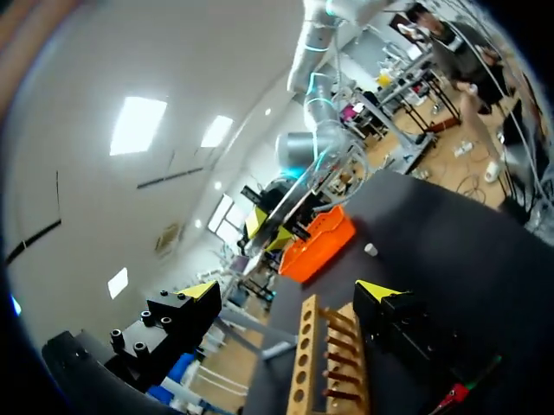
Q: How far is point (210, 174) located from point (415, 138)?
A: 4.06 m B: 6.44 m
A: A
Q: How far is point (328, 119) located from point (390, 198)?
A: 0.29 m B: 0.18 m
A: A
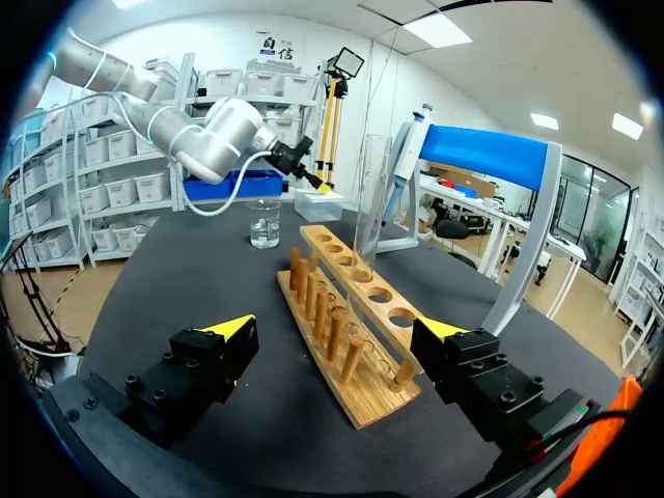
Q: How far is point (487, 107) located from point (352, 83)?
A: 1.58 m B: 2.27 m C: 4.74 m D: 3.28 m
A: D
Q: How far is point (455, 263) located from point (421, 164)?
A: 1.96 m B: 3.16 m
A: B
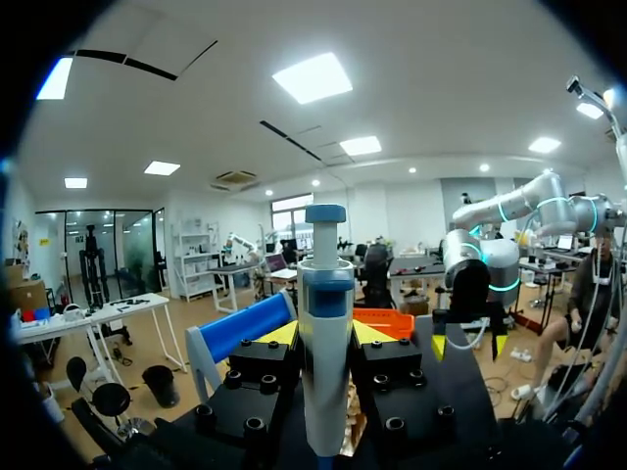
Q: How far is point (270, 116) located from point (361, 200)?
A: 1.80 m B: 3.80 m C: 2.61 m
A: B
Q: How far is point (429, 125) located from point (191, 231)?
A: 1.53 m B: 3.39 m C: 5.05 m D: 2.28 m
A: C
